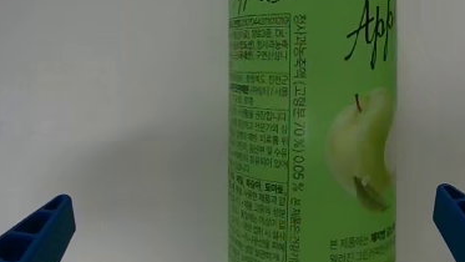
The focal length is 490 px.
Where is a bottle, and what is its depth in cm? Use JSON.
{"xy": [312, 198], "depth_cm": 15.8}
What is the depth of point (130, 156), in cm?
20.5
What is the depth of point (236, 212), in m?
0.175
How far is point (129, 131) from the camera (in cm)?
20.5
